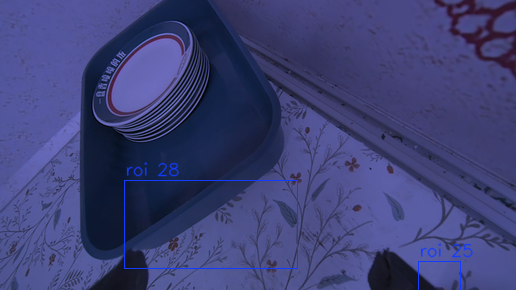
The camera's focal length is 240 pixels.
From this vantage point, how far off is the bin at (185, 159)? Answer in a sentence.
The camera is 13.2 inches from the bin at (185, 159).
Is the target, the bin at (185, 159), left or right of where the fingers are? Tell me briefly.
Left, no doubt.
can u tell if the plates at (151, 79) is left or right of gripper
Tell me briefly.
Going by the photo, left.
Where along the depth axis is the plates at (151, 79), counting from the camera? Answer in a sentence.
It's about 14.7 inches away.
